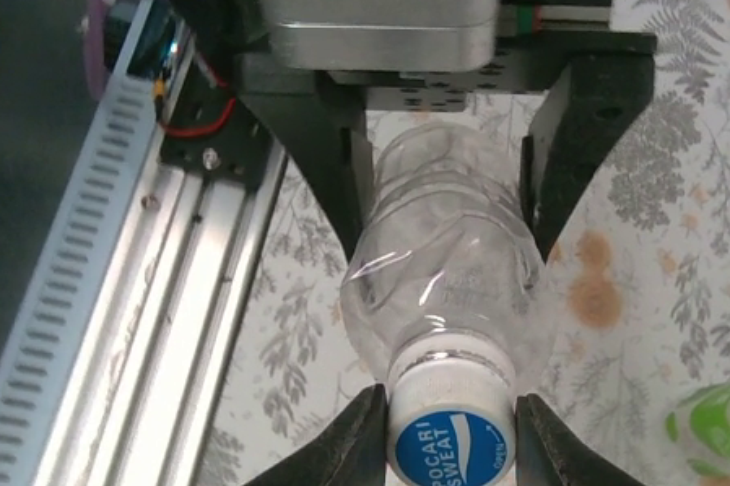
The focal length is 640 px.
jaw tips to the colourless bottle at column 433, row 262 forward along the tool axis (inches): 2.5
the colourless bottle at column 433, row 262 offset from gripper (L/R) (inches; count right as positive): -0.3
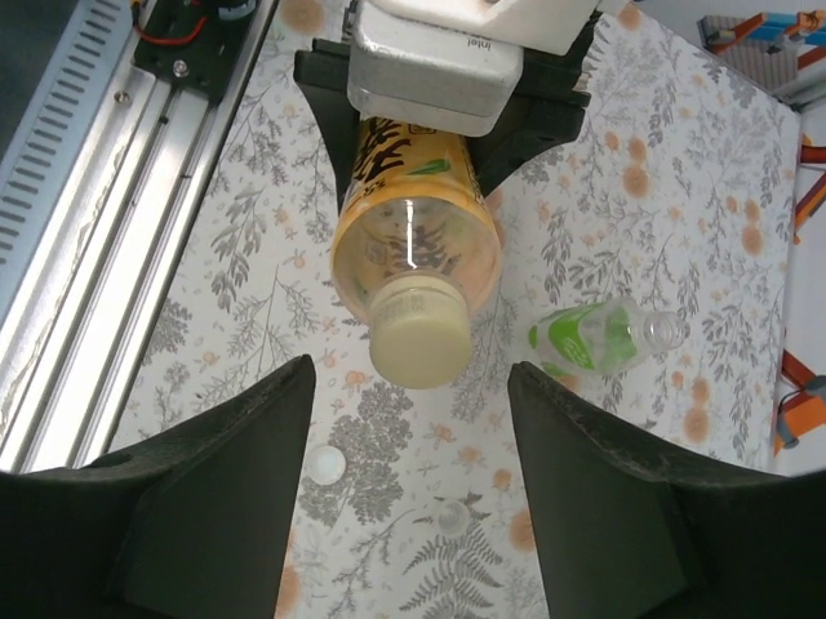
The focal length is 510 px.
jaw tips to the green-tinted bottle forward along the tool axis (inches): 6.6
the aluminium rail offset from gripper (L/R) (inches; count right as positive): -9.1
